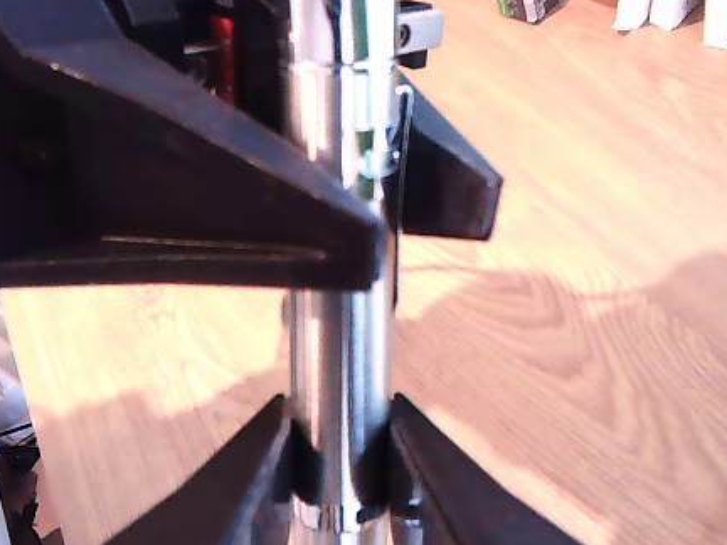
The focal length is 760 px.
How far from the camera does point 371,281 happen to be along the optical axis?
0.346 feet

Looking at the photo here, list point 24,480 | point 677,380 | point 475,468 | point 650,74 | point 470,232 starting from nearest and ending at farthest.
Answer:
point 475,468
point 470,232
point 677,380
point 650,74
point 24,480

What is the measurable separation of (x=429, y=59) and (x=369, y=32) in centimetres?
46.4

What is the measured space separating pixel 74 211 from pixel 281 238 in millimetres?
50

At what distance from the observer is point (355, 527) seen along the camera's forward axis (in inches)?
4.71

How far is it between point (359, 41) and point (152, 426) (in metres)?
0.387

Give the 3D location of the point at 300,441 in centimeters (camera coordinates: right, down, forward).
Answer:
(-1.0, 2.6, 11.9)

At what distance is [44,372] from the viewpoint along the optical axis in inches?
19.83

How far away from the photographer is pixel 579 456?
365 millimetres

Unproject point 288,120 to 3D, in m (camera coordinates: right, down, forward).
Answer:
(-0.011, -0.022, 0.111)

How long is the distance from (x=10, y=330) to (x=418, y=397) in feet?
1.011

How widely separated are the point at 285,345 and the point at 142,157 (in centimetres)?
33.6

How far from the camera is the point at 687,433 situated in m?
0.357

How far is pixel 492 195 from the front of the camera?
121 mm

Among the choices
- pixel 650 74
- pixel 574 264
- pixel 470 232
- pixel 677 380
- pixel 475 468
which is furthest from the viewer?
pixel 650 74

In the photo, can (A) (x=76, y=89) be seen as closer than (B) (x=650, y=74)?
Yes

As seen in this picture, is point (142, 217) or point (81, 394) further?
point (81, 394)

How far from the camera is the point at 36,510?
1280mm

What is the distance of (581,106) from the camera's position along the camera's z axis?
0.483m

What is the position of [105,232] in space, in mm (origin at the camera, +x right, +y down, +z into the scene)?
(-47, -7, 136)

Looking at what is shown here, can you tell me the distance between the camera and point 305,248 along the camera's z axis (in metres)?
0.108

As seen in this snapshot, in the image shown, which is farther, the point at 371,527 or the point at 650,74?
the point at 650,74

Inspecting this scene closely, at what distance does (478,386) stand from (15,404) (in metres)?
1.072
